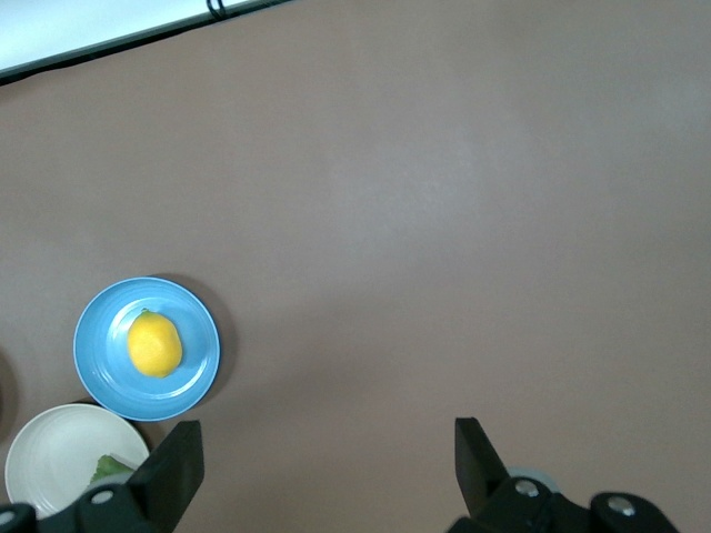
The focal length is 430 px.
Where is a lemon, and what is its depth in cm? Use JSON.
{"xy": [153, 341], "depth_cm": 54.1}
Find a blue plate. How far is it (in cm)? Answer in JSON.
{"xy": [137, 396], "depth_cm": 59.7}
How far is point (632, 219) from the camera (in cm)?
59.9
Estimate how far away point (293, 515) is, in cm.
61.8
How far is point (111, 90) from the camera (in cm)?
59.0
